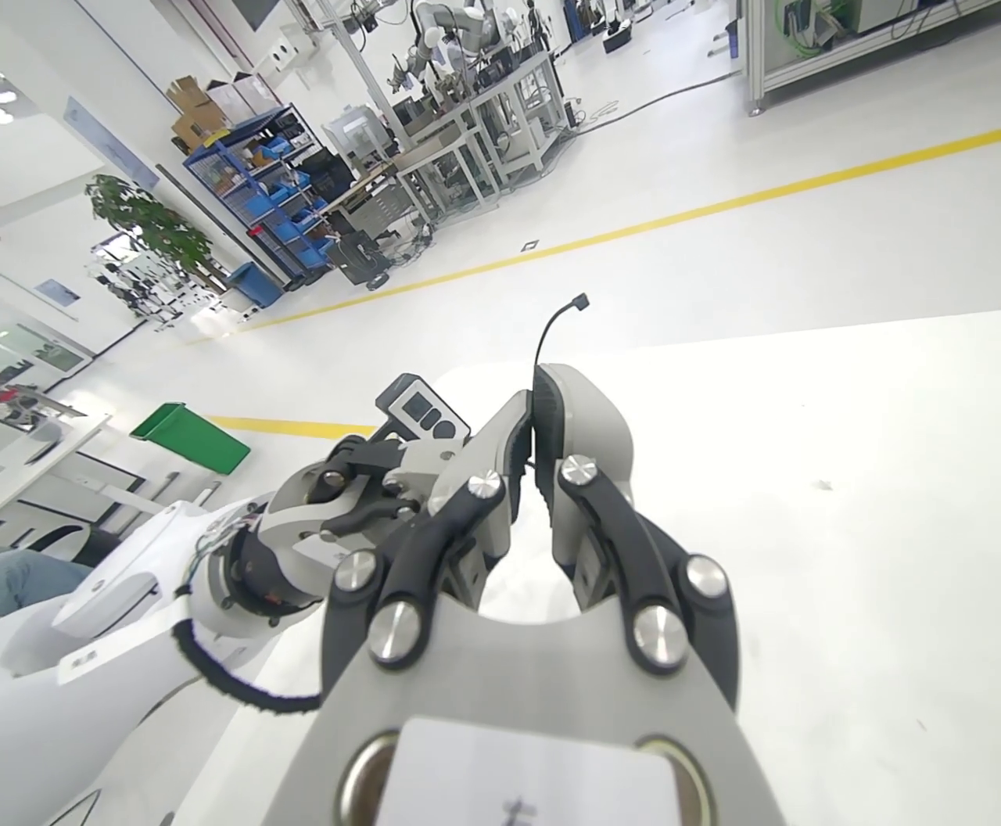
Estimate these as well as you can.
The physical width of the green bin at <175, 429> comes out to 0.245 m.
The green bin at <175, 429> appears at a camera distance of 2.043 m.
